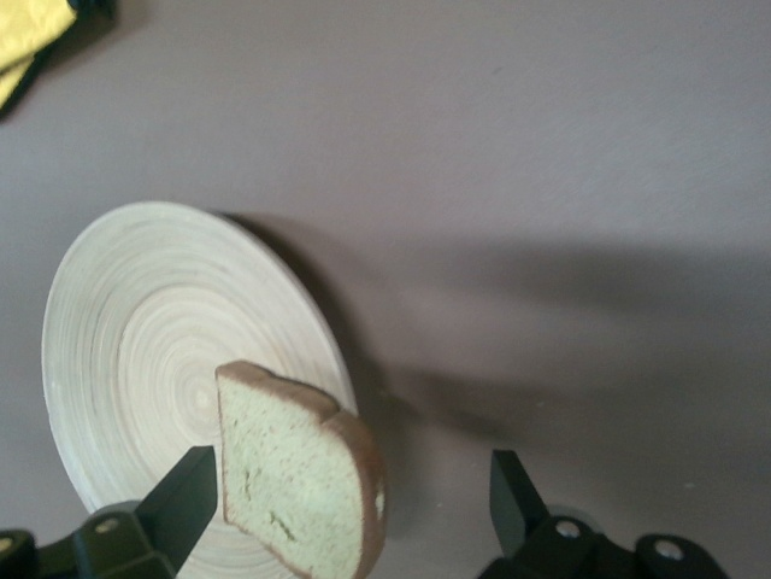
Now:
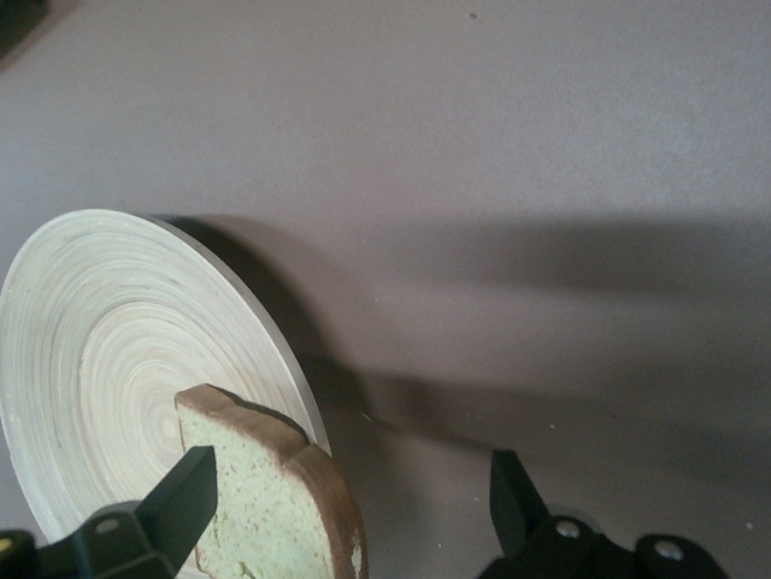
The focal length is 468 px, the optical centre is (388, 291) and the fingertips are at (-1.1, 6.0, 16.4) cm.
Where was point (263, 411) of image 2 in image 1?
[297, 384]
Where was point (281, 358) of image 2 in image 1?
[322, 338]
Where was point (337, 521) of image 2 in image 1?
[367, 469]
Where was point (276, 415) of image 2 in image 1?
[309, 387]
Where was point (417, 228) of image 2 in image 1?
[439, 238]
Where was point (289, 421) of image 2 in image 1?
[322, 391]
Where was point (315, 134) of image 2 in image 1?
[356, 152]
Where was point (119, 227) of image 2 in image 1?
[180, 218]
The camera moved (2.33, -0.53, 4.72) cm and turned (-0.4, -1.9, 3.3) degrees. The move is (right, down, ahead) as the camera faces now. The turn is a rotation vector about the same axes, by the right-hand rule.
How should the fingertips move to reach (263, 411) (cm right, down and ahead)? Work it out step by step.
Same point in image 1: (297, 384)
Lens distortion: small
Without the rotation = (297, 384) rotated by (0.4, 1.9, -3.3) degrees = (318, 385)
Shift in x = 318 - 263 = 55 px
Pixels from centre = 318 - 388 = -70 px
Depth = (focal length × move right - pixels from centre × move ahead) / shift = (468 × 2.33 - (-70) × 4.72) / 55 = (1090.44 - (-330.4)) / 55 = 1420.84 / 55 = 25.8 cm
Right of the camera = (x - centre x) × depth / focal length = (263 - 388) × 25.8 / 468 = -6.9 cm
Down from the camera = (y - centre y) × depth / focal length = (411 - 291) × 25.8 / 468 = 6.6 cm
Offset = (right, down, depth) - fingertips = (-6.9, 6.6, 25.8) - (-1.1, 6.0, 16.4) = (-5.8, 0.6, 9.4) cm
Between the fingers? no
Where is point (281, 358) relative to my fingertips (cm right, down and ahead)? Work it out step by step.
Same point in image 1: (322, 338)
Lens distortion: small
Without the rotation = (322, 338) rotated by (0.4, 1.9, -3.3) degrees = (340, 338)
Shift in x = 340 - 281 = 59 px
Pixels from centre = 340 - 388 = -48 px
Depth = (focal length × move right - pixels from centre × move ahead) / shift = (468 × 2.33 - (-48) × 4.72) / 59 = (1090.44 - (-226.56)) / 59 = 1317 / 59 = 22.3 cm
Right of the camera = (x - centre x) × depth / focal length = (281 - 388) × 22.3 / 468 = -5.1 cm
Down from the camera = (y - centre y) × depth / focal length = (358 - 291) × 22.3 / 468 = 3.2 cm
Offset = (right, down, depth) - fingertips = (-5.1, 3.2, 22.3) - (-1.1, 6.0, 16.4) = (-4.0, -2.8, 5.9) cm
Between the fingers? no
